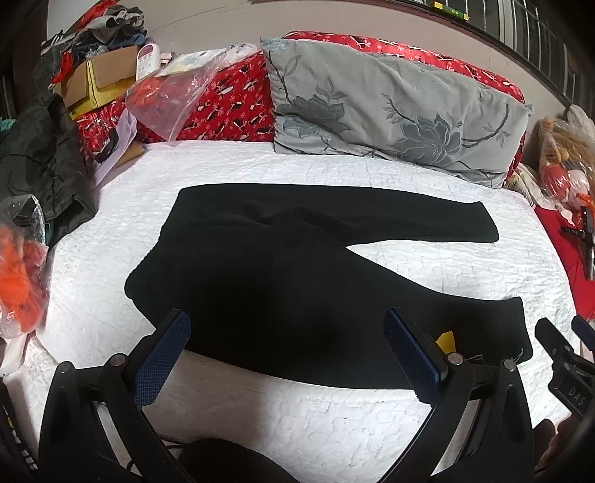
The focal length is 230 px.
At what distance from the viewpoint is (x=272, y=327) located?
0.207 metres

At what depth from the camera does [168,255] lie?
0.253m

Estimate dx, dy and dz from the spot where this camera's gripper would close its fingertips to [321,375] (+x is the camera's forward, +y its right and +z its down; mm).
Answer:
(50, 31, 84)

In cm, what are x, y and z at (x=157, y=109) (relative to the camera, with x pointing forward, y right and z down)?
(50.6, -38.1, -39.6)

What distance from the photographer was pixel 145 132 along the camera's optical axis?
554 mm

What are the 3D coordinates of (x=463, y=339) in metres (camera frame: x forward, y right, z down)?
(0.183, 0.198, 0.107)

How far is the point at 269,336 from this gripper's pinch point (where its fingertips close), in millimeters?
90

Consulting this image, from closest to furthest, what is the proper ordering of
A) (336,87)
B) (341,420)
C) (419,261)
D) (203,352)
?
(341,420)
(203,352)
(419,261)
(336,87)

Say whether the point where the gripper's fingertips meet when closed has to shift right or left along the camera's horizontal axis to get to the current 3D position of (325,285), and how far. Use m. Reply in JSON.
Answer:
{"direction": "right", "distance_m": 0.039}

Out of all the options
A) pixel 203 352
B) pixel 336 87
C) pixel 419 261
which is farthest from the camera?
pixel 336 87

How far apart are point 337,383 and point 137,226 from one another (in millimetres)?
358

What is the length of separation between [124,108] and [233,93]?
430 mm

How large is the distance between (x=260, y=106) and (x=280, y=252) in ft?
1.444

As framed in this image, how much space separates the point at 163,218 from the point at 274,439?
33.5 centimetres

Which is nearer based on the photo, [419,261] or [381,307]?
[381,307]

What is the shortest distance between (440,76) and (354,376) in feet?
1.765

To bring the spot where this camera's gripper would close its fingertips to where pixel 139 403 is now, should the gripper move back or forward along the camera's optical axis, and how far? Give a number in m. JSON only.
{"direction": "back", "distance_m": 0.079}

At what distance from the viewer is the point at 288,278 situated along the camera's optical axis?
23.5 cm

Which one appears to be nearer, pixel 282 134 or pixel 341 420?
pixel 341 420

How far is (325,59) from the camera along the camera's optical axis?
32.1 centimetres

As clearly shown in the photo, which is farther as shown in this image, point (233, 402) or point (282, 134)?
point (282, 134)

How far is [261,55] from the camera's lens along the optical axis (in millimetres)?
440

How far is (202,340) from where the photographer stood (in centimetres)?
19.9

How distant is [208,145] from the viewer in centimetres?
53.7

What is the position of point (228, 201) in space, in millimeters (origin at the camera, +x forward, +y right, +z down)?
(318, -84, -62)

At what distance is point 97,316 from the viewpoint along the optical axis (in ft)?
0.704

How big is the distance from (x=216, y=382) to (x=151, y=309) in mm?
105
